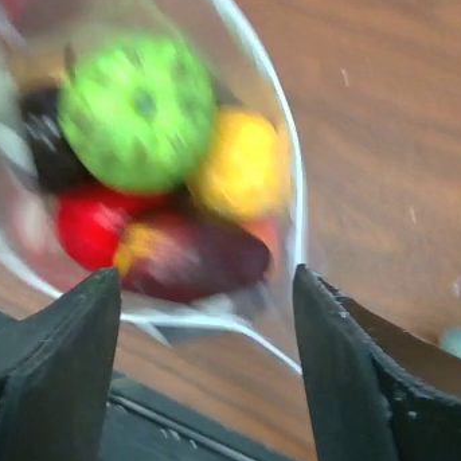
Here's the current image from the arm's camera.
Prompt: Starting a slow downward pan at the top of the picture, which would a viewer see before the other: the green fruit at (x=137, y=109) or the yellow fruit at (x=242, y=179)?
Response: The green fruit

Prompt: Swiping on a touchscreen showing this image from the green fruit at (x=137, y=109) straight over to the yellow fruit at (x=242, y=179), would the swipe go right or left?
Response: Right

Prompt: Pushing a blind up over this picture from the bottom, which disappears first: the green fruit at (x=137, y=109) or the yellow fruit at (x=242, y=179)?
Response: The yellow fruit

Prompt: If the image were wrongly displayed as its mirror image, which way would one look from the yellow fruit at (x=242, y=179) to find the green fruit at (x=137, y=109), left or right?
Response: Right

